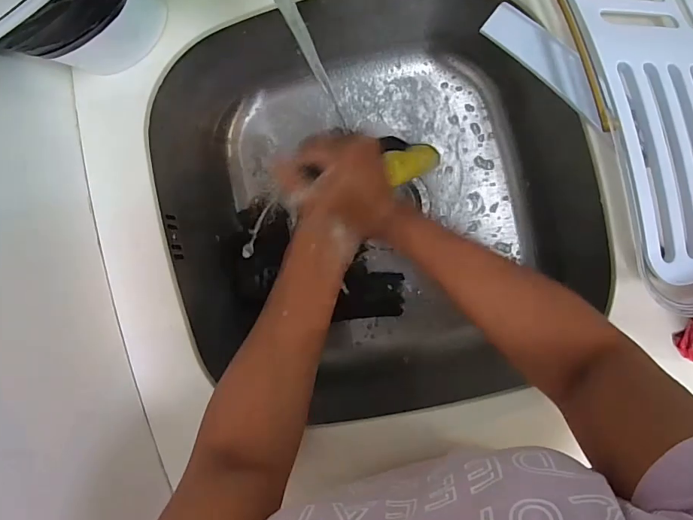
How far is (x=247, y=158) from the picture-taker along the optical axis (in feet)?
1.833

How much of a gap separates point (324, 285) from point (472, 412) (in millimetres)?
175

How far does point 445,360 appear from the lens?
21.50 inches

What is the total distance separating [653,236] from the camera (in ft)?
1.008

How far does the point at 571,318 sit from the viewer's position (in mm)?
306

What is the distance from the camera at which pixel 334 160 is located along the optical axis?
13.98 inches

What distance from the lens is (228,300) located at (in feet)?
1.646

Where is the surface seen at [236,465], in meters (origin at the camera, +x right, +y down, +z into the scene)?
(-0.076, 0.141, 0.291)

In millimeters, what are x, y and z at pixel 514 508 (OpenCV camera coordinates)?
(76, 104, 171)

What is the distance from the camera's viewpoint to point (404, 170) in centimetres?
47.6

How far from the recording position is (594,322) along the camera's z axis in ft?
0.975

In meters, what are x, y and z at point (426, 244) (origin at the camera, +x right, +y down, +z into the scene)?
(0.063, -0.013, 0.365)

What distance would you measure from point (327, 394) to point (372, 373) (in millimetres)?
65

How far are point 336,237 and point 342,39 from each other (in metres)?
0.311

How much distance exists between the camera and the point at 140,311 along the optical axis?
0.392m

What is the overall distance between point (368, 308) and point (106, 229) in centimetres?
31.7
